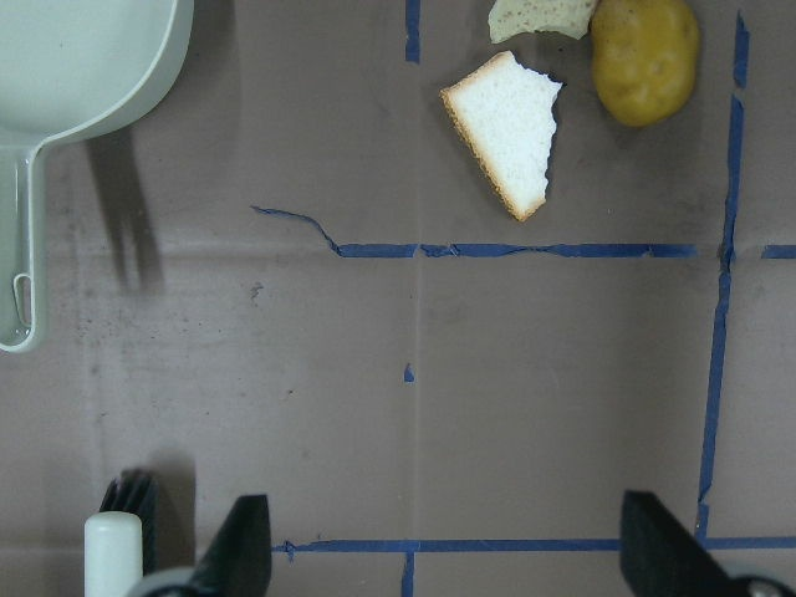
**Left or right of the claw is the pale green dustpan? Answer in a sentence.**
For the pale green dustpan, it's left.

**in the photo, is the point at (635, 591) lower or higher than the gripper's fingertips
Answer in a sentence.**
In the photo, the point at (635, 591) appears lower than the gripper's fingertips.

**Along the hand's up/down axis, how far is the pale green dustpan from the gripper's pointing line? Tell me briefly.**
19.5 cm up in the wrist view.

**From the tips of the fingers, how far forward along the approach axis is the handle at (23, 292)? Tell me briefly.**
Around 21.6 cm to go.

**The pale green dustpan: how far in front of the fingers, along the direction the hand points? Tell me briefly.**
27.2 cm from the fingertips.

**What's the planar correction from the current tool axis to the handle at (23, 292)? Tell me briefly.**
Just 25.6 cm to the left and 3.8 cm up.

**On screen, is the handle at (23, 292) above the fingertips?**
Yes.

